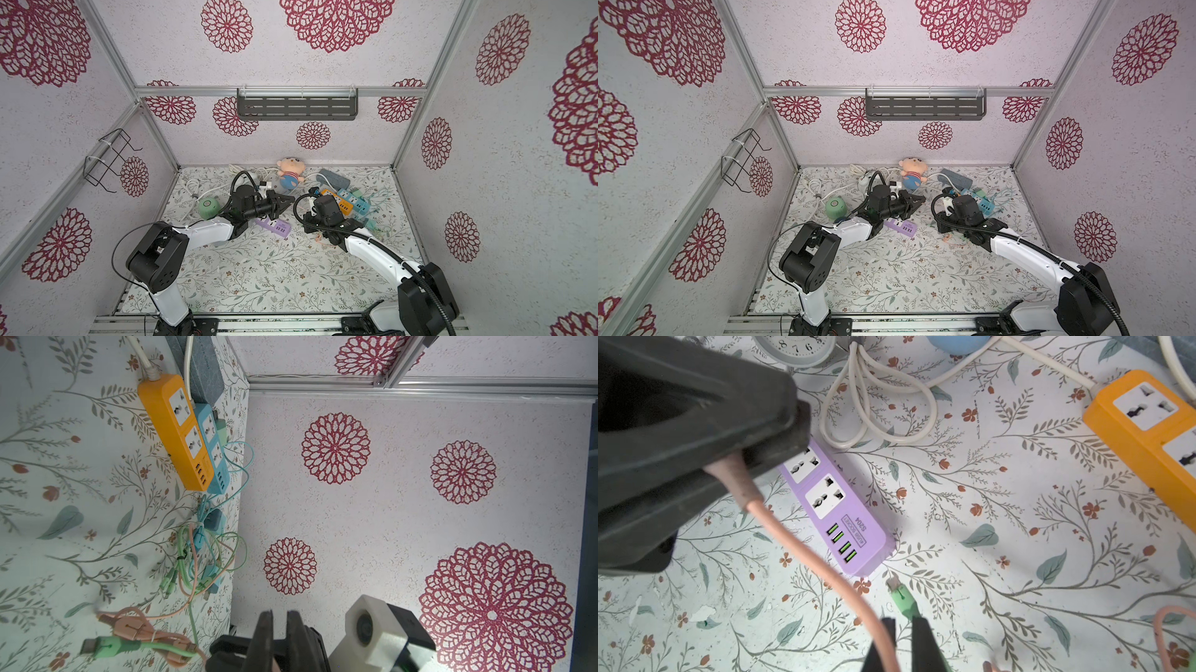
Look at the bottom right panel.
Ignoring sideways offset, the green plug at (903, 599) is ahead of the fingertips along the gripper's pointing direction by 10.9 cm.
To line the gripper up with the green plug at (903, 599), it needs to move 0.1 cm to the left.
